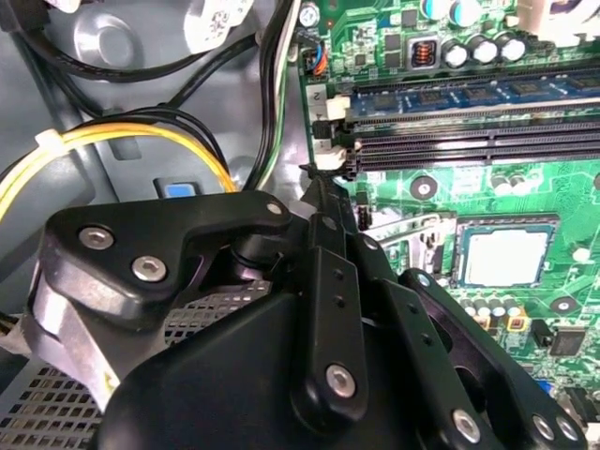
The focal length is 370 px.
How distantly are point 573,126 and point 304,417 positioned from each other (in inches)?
5.71

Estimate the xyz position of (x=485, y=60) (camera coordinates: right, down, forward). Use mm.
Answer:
(63, -54, 124)

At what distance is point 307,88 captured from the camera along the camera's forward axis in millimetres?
147

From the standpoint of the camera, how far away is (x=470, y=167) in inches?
6.22

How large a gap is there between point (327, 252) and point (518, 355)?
18.7 cm

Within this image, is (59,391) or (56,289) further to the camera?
(59,391)

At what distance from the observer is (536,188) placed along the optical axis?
15.9cm

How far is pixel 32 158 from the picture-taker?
0.328ft

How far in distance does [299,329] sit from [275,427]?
0.022 metres

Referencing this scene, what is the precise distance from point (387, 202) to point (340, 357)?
0.375 feet

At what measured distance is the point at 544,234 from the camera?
0.165m

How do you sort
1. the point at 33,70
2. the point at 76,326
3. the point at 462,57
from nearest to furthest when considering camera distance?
the point at 76,326
the point at 462,57
the point at 33,70

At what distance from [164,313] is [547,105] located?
0.393 feet

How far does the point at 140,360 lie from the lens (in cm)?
6.7

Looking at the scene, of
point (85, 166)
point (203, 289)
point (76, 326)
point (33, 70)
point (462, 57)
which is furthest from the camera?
point (85, 166)

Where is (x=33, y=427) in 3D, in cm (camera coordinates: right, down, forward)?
(-7.8, 6.0, 10.8)

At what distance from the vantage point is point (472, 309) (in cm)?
19.4

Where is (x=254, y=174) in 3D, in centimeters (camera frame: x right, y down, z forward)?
(-1.9, -2.0, 16.0)

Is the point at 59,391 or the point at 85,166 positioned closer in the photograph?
the point at 59,391

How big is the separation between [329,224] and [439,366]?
2.25 inches

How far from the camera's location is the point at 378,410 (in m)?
0.071

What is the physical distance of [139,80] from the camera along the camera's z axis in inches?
3.76

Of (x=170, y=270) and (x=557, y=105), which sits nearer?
(x=170, y=270)
